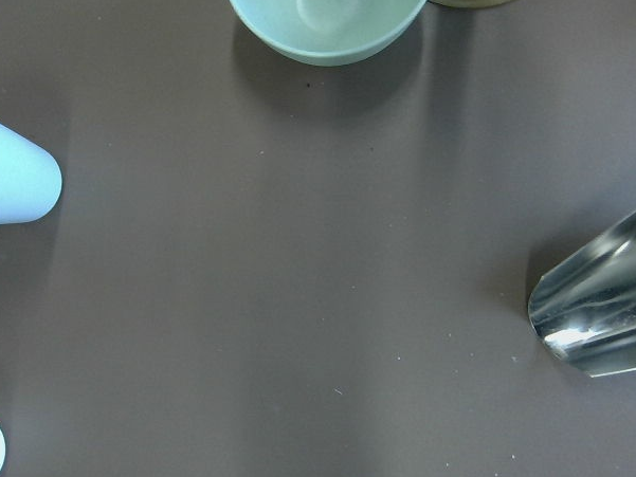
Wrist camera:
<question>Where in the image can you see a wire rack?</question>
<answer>not in view</answer>
<question>Give the pixel coordinates of the metal scoop.</question>
<answer>(604, 309)</answer>
<question>What's the camera depth reading for the point at (635, 380) (cm)?</question>
<answer>30.9</answer>
<question>Distance from camera to the point at (331, 211): does it exceed 16 cm?</question>
<answer>yes</answer>
